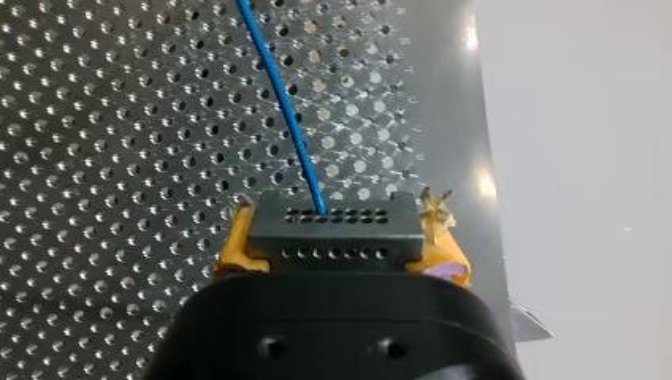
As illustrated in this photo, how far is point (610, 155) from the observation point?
362 mm

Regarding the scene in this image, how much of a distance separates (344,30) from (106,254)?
0.238 metres

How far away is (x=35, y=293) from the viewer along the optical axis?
35.5 cm

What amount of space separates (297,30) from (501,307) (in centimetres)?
25.4

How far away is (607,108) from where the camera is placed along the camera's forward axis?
0.358m

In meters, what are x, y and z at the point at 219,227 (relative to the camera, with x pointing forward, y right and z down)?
(0.354, -0.088, 0.018)

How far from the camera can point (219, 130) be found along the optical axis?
35.2 centimetres

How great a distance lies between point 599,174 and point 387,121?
6.60 inches

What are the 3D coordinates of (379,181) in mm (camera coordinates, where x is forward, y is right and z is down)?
(354, 31, -16)

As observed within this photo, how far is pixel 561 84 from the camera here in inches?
14.05

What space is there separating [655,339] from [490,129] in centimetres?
21.2

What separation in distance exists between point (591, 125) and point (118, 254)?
0.365m

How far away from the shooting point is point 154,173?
0.354 m

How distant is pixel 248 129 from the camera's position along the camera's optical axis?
0.351 meters

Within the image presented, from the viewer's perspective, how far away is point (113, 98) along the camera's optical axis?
13.84 inches

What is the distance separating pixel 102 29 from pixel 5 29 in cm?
7.4

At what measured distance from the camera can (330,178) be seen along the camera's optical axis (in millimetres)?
355

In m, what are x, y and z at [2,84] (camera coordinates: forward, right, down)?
(0.352, -0.248, -0.088)
